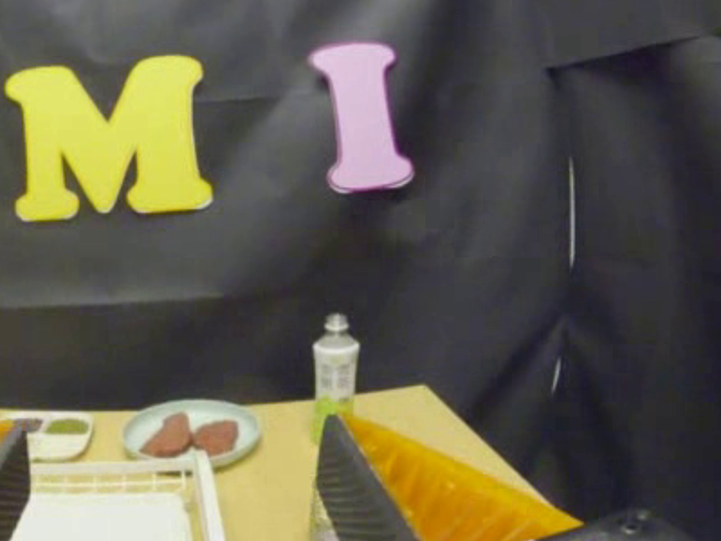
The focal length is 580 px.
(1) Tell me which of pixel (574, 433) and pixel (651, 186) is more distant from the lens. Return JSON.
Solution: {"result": "pixel (574, 433)"}
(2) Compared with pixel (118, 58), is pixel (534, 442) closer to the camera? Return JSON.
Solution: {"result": false}
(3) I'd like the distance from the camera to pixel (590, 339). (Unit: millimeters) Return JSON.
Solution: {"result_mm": 1099}
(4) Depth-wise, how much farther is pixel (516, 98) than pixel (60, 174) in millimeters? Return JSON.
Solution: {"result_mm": 212}
